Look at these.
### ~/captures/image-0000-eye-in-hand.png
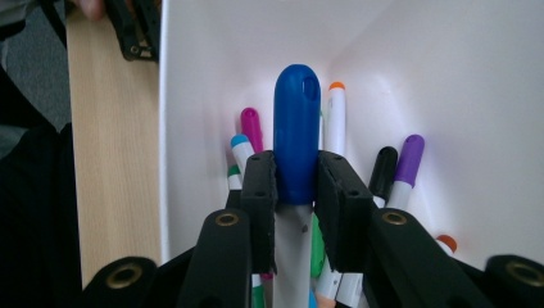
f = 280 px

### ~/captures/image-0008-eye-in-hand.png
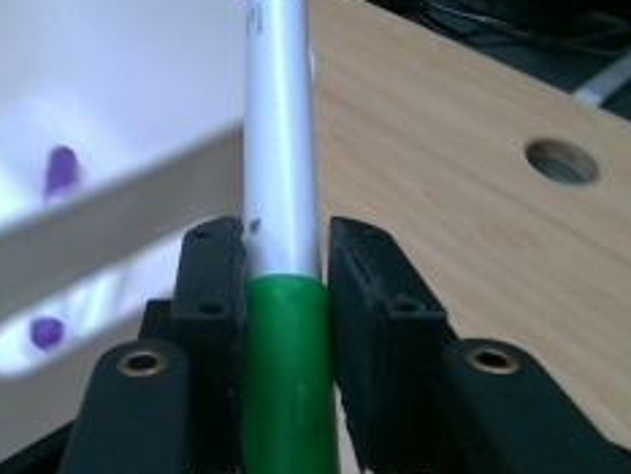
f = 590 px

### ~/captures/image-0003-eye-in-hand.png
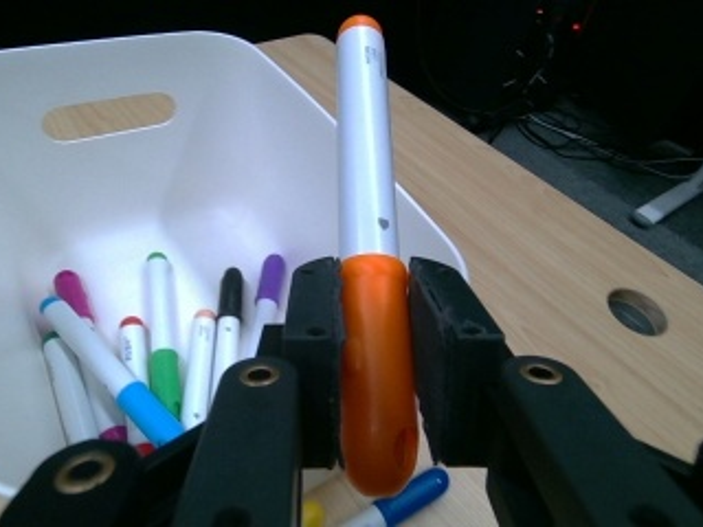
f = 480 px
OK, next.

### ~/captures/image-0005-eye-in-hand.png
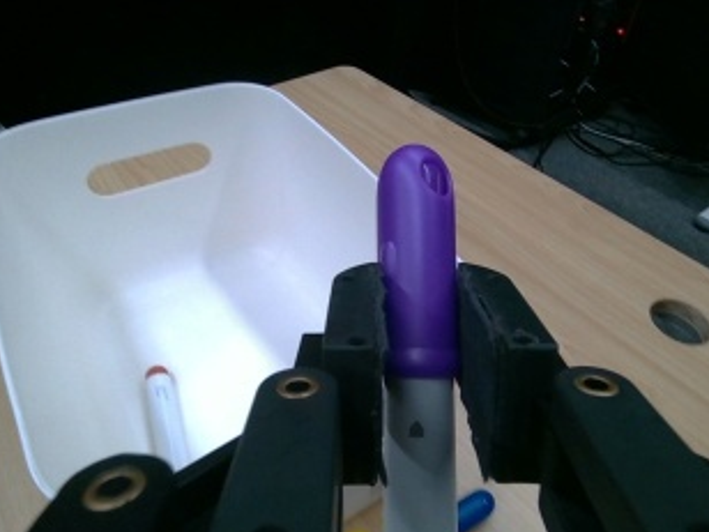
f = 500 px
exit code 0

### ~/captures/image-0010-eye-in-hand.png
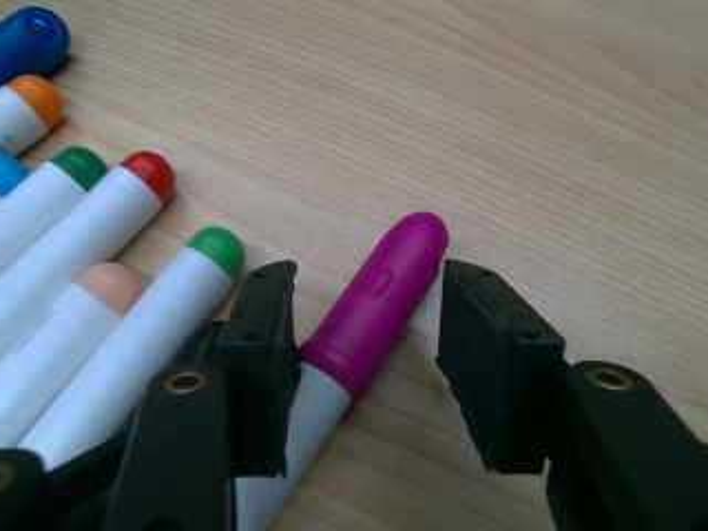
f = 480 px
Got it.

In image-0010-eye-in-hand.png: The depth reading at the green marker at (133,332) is 10.0 centimeters.
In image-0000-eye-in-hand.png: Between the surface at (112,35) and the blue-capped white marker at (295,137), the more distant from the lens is the surface at (112,35).
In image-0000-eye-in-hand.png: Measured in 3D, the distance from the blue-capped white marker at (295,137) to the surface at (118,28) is 18.1 centimeters.
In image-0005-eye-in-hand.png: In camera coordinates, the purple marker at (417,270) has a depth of 9.5 centimeters.
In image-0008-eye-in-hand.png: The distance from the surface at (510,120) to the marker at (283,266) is 39.4 centimeters.
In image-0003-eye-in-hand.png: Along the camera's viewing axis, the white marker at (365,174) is 12.7 centimeters out.
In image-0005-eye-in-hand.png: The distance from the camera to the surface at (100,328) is 36.5 centimeters.
